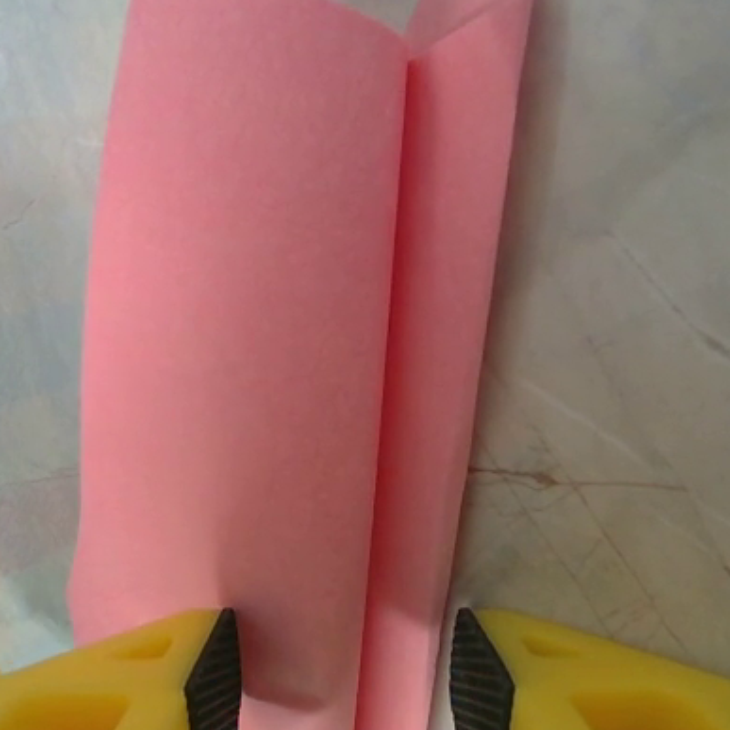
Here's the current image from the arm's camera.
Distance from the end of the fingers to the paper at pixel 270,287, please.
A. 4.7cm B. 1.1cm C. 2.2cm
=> A.
